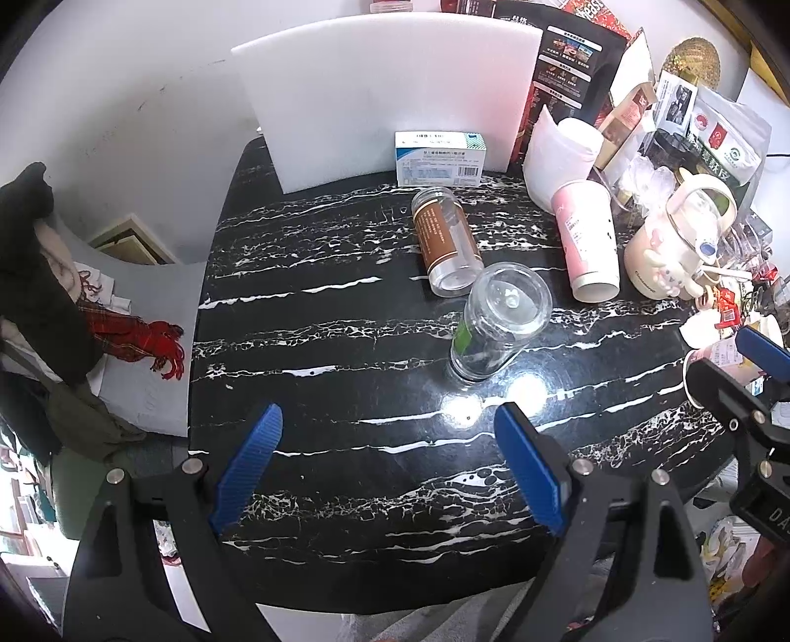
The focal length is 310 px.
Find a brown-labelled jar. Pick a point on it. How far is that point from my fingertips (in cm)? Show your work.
Where the fingertips would meet: pixel (389, 396), depth ≈ 13.1 cm
Brown-labelled jar: pixel (446, 241), depth ≈ 29.9 cm
Forward = object depth − fingertip depth = 29.9 − 13.1 = 16.8 cm
Right of the fingertips ≈ 5.8 cm
Down from the fingertips ≈ -11.1 cm
Total distance = √(forward² + right² + down²) = √(16.8² + 5.8² + (-11.1)²) = 21.0 cm
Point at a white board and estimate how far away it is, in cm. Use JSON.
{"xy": [386, 94], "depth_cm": 30.7}
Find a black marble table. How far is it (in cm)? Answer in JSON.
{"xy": [345, 444], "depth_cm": 28.3}
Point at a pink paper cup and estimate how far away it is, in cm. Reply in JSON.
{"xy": [588, 241], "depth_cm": 28.8}
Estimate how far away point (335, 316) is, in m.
0.341
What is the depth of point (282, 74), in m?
0.259
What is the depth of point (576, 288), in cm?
30.1
